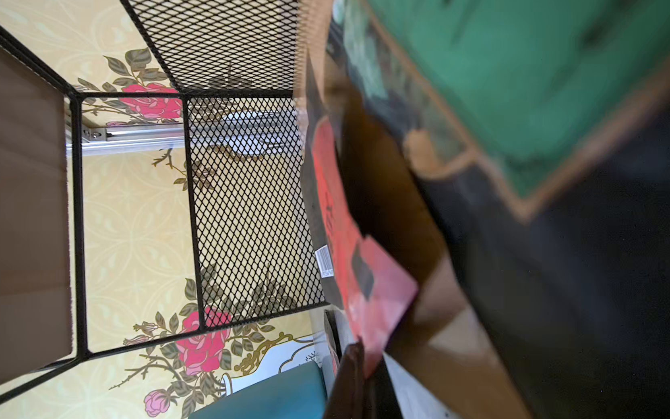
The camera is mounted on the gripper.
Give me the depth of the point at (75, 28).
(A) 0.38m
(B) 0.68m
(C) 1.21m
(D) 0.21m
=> A
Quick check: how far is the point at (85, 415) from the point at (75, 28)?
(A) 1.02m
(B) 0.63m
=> B
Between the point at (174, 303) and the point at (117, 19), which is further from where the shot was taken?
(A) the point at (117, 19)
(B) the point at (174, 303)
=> B
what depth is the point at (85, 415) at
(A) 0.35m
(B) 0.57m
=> B
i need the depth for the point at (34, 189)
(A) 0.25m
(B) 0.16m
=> B
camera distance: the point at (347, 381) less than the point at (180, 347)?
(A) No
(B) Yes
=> B
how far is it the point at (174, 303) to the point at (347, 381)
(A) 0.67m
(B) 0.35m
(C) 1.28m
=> A
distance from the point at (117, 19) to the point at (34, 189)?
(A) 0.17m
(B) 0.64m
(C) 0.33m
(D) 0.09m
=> C
